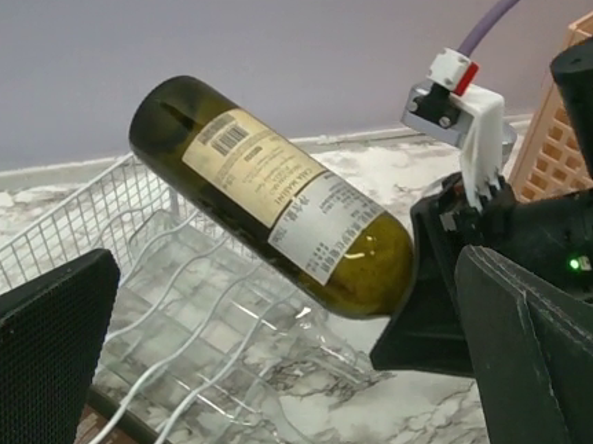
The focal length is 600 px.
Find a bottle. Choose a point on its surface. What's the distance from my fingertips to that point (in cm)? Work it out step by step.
Where the fingertips would meet: at (285, 260), depth: about 14.9 cm
Bottle: at (307, 222), depth: about 34.6 cm
Ahead = object depth - fingertip depth = 34.6 - 14.9 = 19.7 cm
Right of the fingertips: about 0.3 cm
Down from the fingertips: about 0.3 cm
Distance = sqrt(ahead^2 + right^2 + down^2) = sqrt(19.7^2 + 0.3^2 + 0.3^2) = 19.7 cm
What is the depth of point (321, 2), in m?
0.687
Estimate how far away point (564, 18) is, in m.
0.795
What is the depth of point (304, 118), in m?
0.799
